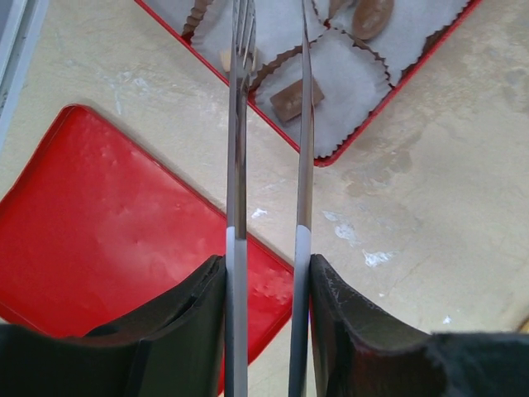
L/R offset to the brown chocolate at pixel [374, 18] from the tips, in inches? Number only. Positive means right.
2.7
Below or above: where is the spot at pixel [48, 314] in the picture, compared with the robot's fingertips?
below
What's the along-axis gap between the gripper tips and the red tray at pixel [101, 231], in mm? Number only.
104
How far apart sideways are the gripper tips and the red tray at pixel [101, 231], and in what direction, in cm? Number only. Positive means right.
-15.2
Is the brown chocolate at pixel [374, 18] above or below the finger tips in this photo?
above
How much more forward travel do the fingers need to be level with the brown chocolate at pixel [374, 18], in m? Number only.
0.178
